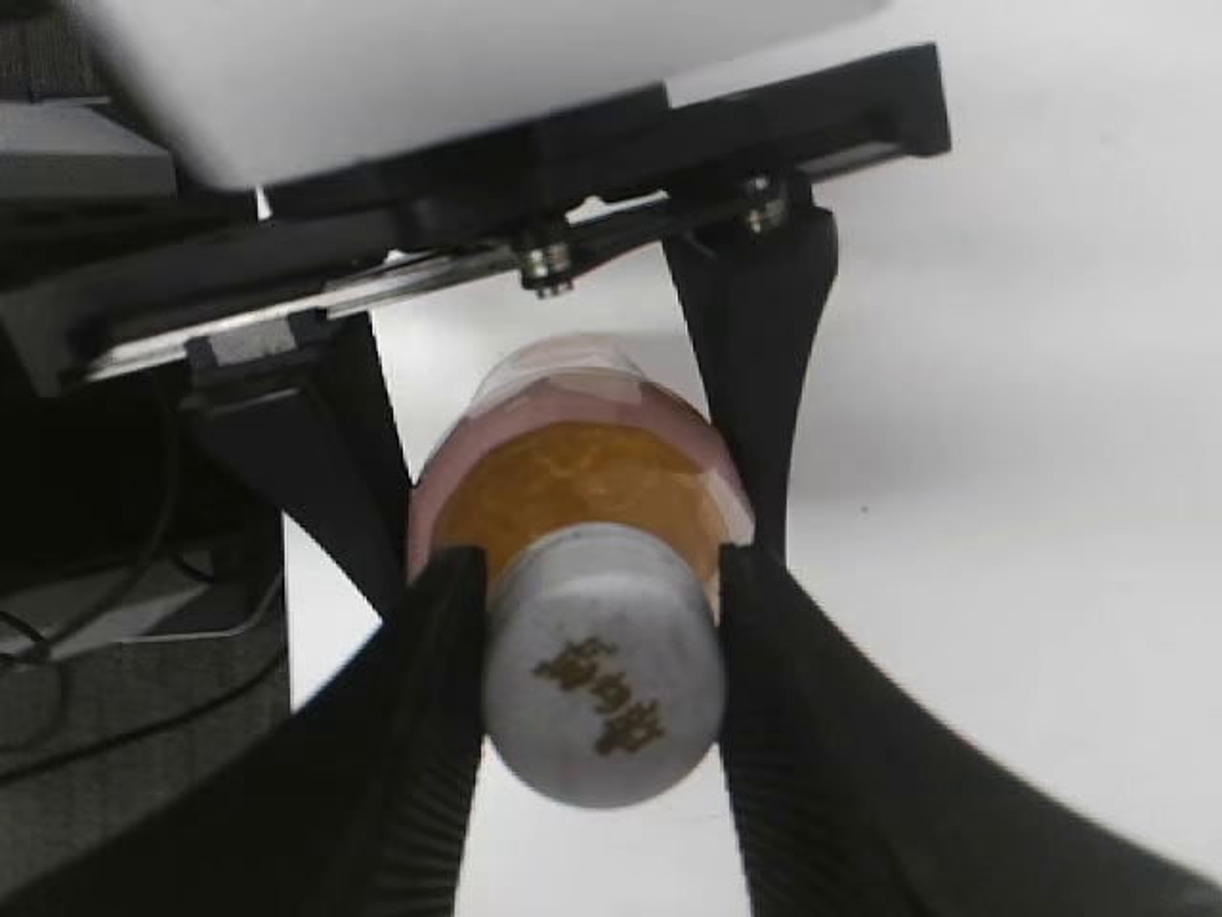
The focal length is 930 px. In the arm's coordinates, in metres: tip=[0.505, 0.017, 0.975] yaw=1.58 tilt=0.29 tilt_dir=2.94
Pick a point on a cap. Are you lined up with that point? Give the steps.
Cap: at (602, 694)
Going straight down, the gripper lands at: (606, 619)
Error right in the image ≈ -0.001 m
Error up in the image ≈ -0.003 m
Image right, in the arm's axes = (cos(yaw), sin(yaw)) = (cos(1.58), sin(1.58)) = (-0.009, 1.000)
Image up, in the arm's axes = (-sin(yaw), cos(yaw)) = (-1.000, -0.009)
Move = error right * image right + error up * image up = -0.001 * (-0.009, 1.000) + (-0.003) * (-1.000, -0.009) = (0.003, -0.001) m
Goal = tip + move = (0.505, 0.017) + (0.003, -0.001) = (0.508, 0.016) m
Length of the move = sqrt(0.003^2 + (-0.001)^2) = 0.003 m
Lined up (within 0.02 m)? 0.003 < 0.02, so yes
